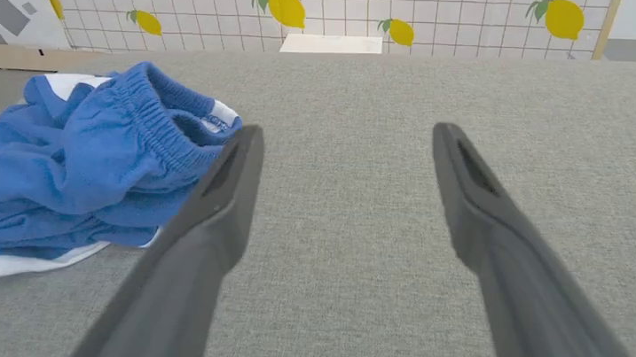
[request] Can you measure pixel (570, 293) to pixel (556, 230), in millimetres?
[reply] Estimated: 214mm.
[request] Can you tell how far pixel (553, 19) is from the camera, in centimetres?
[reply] Approximately 83.7cm.
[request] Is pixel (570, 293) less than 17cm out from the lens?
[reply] Yes
